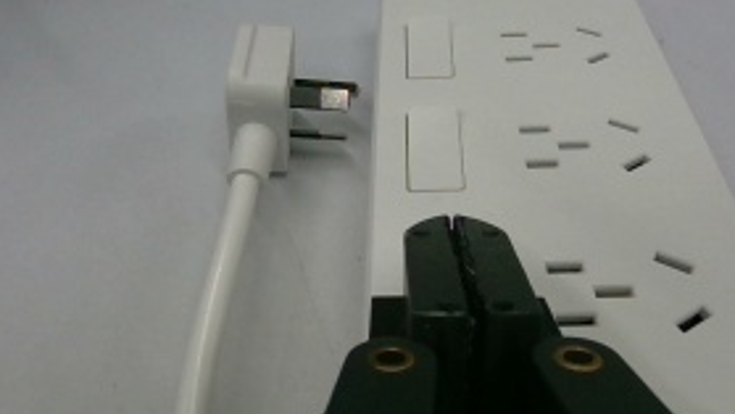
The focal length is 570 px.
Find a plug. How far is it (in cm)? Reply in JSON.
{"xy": [264, 90], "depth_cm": 15.2}
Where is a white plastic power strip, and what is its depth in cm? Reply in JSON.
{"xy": [541, 141], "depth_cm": 14.5}
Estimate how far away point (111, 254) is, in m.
0.159
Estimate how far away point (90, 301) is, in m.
0.150
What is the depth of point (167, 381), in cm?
13.5
